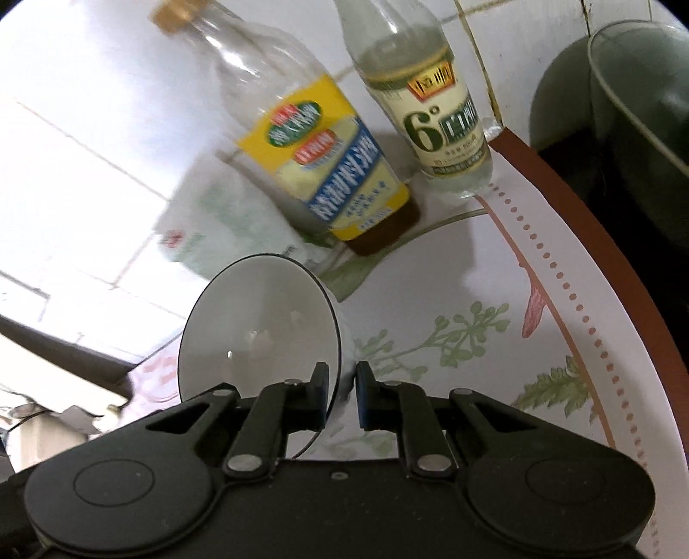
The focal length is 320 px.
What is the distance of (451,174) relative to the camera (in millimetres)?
233

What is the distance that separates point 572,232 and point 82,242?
450 mm

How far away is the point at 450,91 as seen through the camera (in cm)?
17.0

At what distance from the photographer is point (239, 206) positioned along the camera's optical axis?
253 mm

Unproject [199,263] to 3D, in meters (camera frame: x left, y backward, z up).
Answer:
(0.128, -0.277, 0.033)

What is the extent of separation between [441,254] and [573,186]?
15.9 cm

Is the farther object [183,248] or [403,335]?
[183,248]

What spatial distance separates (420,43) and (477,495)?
21.7cm

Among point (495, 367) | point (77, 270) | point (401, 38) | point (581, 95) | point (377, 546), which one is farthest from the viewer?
point (77, 270)

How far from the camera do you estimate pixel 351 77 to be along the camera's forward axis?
202mm

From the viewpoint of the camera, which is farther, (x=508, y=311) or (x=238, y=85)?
(x=508, y=311)

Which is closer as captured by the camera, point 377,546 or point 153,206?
point 377,546

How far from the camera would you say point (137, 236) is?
0.913 ft

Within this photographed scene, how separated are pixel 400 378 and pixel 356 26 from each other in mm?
246

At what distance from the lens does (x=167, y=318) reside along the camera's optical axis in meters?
0.397

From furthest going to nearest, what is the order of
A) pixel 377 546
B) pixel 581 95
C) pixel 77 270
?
1. pixel 77 270
2. pixel 581 95
3. pixel 377 546

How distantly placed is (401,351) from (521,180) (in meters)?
0.179

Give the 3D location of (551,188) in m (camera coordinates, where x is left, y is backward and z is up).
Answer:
(-0.175, -0.214, 0.092)

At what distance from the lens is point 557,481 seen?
0.044 meters

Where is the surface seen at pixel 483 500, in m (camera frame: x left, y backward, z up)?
(-0.025, -0.044, -0.035)

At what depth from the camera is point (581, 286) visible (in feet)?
0.590

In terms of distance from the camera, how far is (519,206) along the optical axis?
0.227 meters

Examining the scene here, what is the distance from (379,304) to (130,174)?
0.246 m
